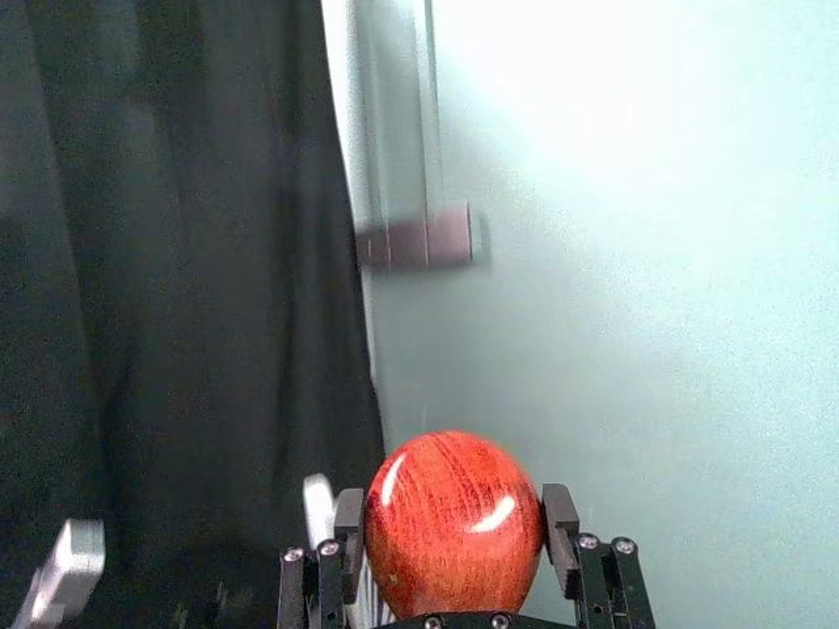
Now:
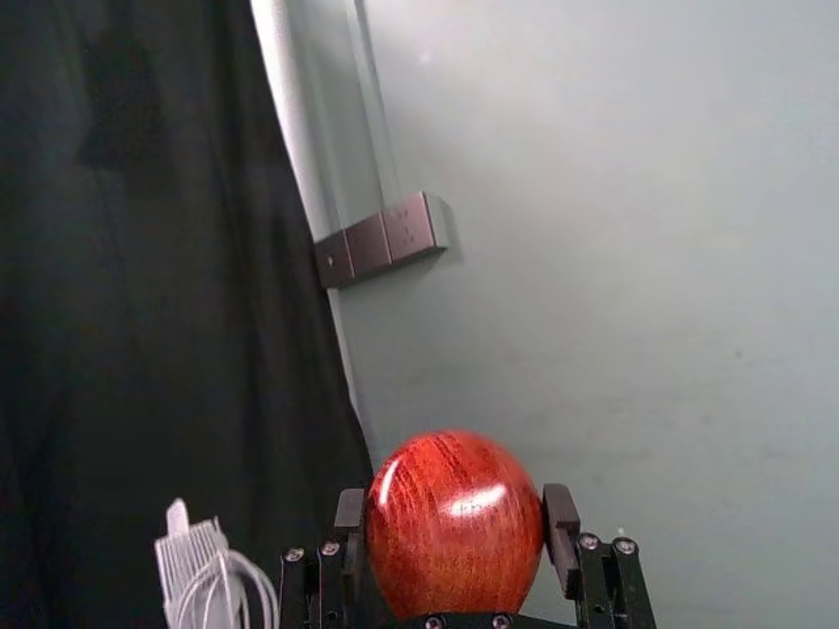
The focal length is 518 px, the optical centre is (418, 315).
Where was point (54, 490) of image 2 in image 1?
[124, 429]
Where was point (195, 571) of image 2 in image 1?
hidden
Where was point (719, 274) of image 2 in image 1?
[707, 328]
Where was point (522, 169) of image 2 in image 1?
[558, 206]
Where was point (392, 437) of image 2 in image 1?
[405, 411]
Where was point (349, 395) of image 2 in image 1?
[370, 368]
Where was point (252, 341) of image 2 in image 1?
[293, 313]
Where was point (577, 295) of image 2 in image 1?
[588, 322]
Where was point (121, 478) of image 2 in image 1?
[176, 423]
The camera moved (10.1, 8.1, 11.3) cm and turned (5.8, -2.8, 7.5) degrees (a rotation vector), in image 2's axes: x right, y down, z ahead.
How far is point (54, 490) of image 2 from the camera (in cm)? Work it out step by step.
Same point in image 1: (124, 429)
Lens distortion: small
Without the rotation = (124, 429) rotated by (-5.8, 2.8, -7.5) degrees = (169, 518)
Shift in x = 169 - 54 = 115 px
Pixels from centre = 169 - 418 = -249 px
Depth = (focal length * move right - pixels from centre * move ahead) / shift = (518 * 10.1 - (-249) * 11.3) / 115 = (5231.8 - (-2813.7)) / 115 = 8045.5 / 115 = 70.0 cm
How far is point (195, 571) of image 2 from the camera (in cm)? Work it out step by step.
Same point in image 1: hidden, so can't triangulate
Depth by eye ≈ 26.5 cm
